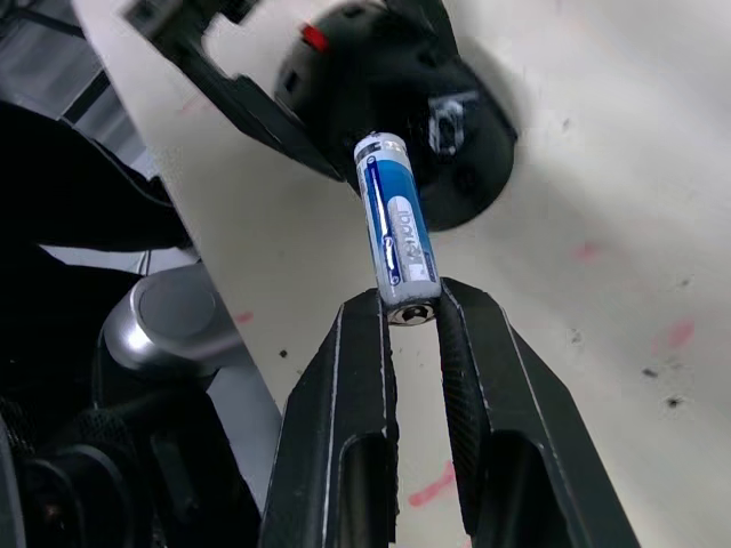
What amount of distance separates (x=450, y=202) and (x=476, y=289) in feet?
0.237

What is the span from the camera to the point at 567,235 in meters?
0.150

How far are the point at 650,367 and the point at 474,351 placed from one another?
96 millimetres

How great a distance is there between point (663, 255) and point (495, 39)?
0.338 feet

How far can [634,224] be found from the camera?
0.143 m

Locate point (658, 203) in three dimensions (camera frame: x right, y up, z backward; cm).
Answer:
(9.5, 2.1, -14.1)

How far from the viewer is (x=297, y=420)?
6.3 centimetres

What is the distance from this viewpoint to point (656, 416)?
0.130 meters

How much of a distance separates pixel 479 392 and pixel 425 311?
0.034m

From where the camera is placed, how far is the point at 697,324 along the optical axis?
0.429 ft

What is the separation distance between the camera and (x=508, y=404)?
6.2 centimetres

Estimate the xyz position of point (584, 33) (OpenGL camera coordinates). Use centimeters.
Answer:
(8.2, 8.6, -16.1)

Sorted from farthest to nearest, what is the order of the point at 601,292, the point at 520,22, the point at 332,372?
the point at 520,22
the point at 601,292
the point at 332,372

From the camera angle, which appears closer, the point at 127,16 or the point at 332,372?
the point at 332,372

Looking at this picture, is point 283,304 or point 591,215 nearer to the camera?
point 591,215

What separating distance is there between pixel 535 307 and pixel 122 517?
26.5 centimetres

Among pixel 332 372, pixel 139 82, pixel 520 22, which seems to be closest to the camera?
pixel 332 372

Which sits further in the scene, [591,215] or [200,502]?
[200,502]

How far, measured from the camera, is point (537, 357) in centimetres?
7.0

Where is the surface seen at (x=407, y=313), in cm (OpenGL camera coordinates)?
(1.0, -1.0, -9.6)

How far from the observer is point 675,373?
130 millimetres

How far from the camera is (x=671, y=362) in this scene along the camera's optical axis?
0.131m
